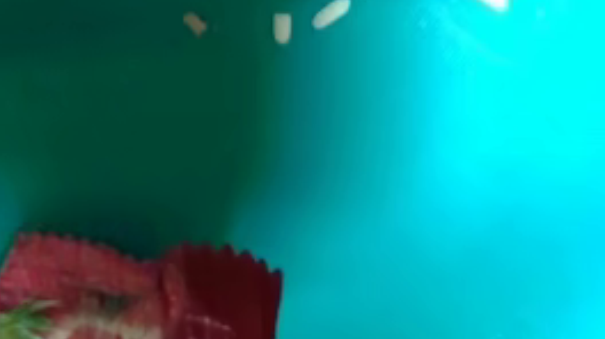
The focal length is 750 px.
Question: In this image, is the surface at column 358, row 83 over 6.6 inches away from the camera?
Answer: No

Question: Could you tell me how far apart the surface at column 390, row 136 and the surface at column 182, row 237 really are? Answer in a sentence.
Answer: Measured point to point, the surface at column 390, row 136 and the surface at column 182, row 237 are 1.3 inches apart.

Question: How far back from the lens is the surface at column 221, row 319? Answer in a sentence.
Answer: The depth at the surface at column 221, row 319 is 3.9 inches.

